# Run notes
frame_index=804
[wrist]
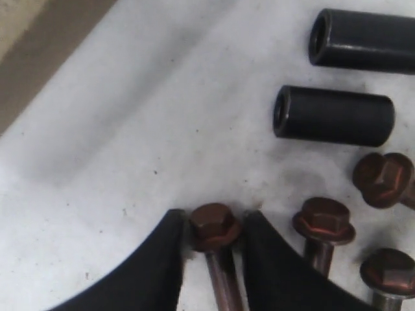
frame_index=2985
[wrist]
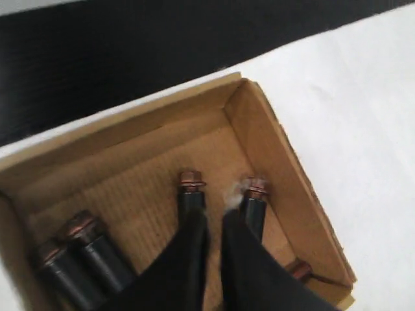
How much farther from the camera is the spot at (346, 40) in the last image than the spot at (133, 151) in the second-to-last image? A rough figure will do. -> 19 centimetres
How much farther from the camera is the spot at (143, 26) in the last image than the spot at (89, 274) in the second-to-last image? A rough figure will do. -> 11 centimetres
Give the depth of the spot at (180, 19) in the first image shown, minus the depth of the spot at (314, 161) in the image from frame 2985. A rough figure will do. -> -16 centimetres
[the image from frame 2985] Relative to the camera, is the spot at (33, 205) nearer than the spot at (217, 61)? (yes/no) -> Yes
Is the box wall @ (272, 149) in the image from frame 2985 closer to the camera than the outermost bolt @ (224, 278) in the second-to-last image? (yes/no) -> No
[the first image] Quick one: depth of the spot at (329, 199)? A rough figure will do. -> Roughly 12 centimetres
